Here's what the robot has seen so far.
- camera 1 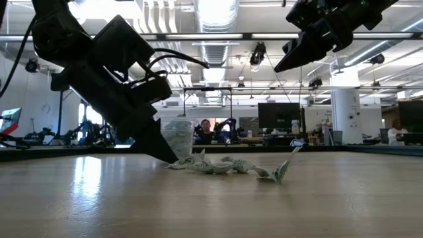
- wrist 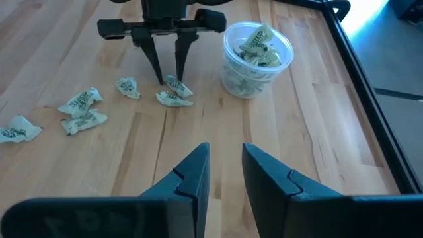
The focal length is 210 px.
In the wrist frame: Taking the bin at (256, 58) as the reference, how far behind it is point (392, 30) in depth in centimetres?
211.0 cm
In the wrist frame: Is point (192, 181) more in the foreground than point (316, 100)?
Yes
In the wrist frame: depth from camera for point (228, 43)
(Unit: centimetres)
30.2 cm
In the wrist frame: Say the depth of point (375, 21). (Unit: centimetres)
248.4 cm
